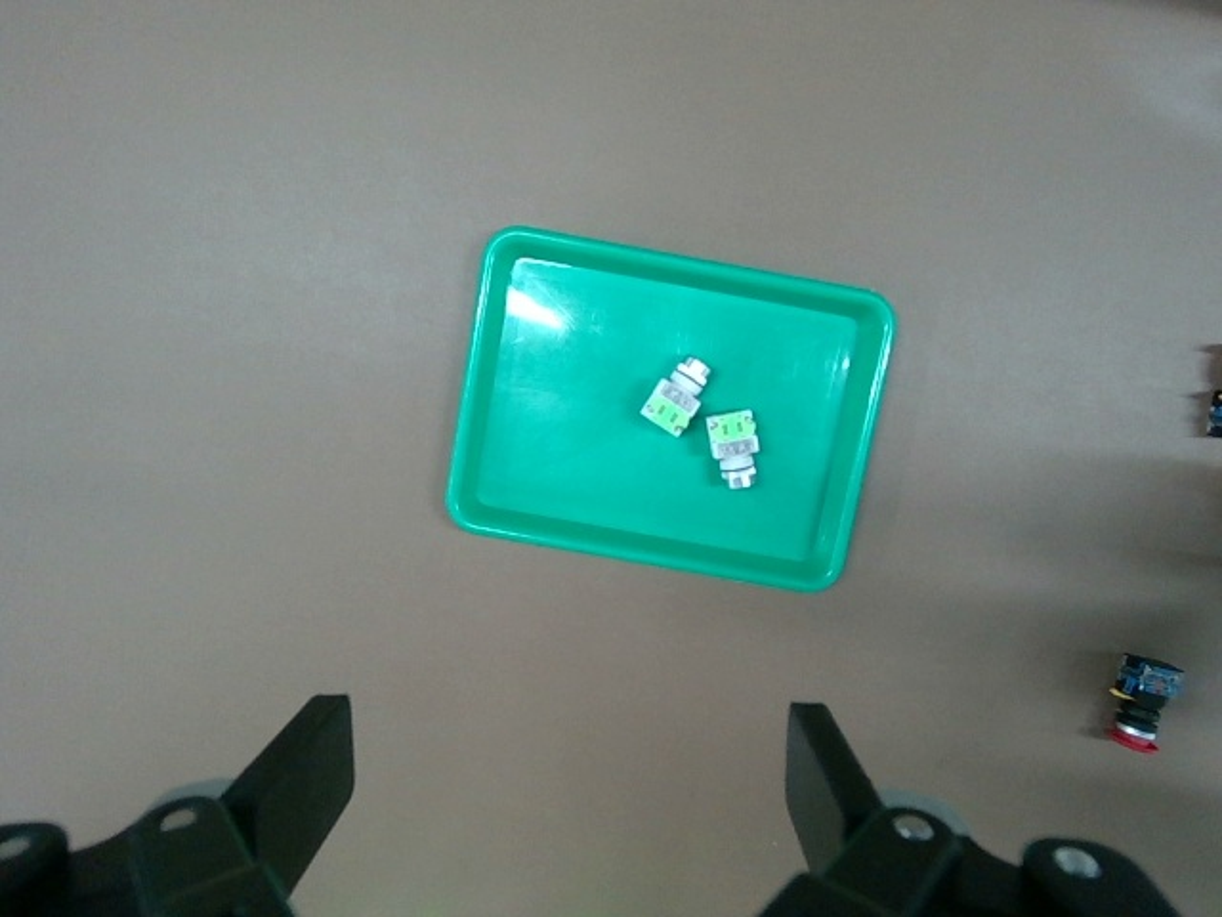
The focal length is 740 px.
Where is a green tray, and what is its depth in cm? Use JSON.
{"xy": [583, 319], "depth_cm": 61.9}
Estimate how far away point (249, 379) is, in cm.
62.6
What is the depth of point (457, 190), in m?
0.606
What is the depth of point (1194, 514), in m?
0.641
